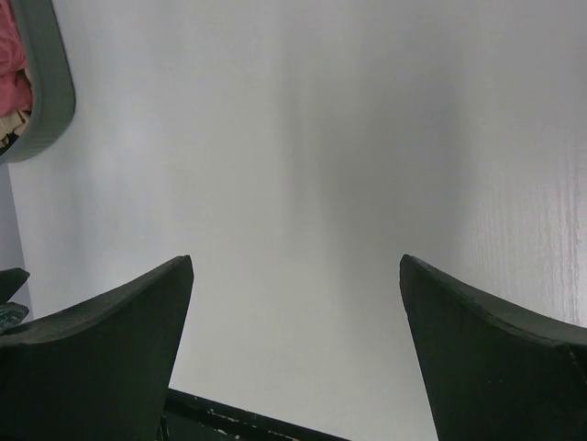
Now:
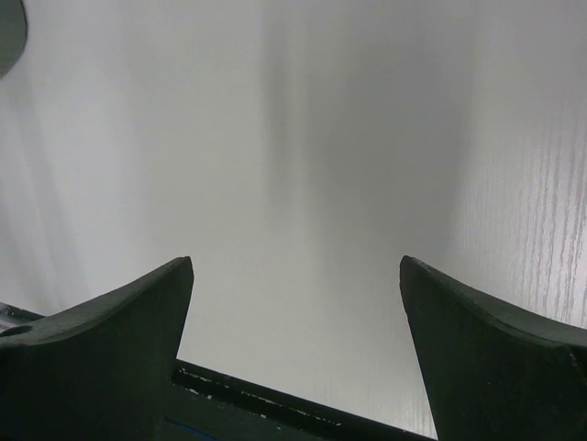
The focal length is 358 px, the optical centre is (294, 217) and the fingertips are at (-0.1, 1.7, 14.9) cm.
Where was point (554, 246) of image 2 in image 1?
[553, 269]
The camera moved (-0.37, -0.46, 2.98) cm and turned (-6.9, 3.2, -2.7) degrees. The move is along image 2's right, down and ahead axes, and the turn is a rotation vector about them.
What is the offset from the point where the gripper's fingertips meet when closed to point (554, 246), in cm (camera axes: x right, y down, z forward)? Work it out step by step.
In image 1: (553, 269)
Lens distortion: small
Corrected for the turn = (553, 269) rotated by (6.9, -3.2, 2.7) degrees = (519, 235)
Parallax in x = 519 - 554 = -35 px
Pixels from centre = 519 - 294 = 225 px
Depth = (focal length · move right - pixels from centre · move ahead) / parallax = (358 · (-0.37) - 225 · 2.98) / (-35) = (-132.46 - 670.5) / (-35) = -802.96 / (-35) = 22.9 cm
Right of the camera ≈ 17.1 cm
Down from the camera ≈ 2.0 cm
Offset = (right, down, depth) - fingertips = (17.1, 2.0, 22.9) - (-0.1, 1.7, 14.9) = (17.2, 0.3, 8.0) cm
Would the fingertips close on that exact spot? no
